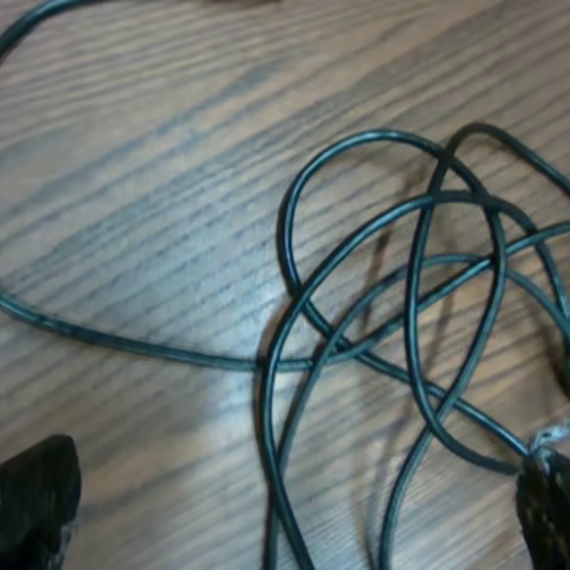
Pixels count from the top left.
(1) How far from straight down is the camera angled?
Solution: 15°
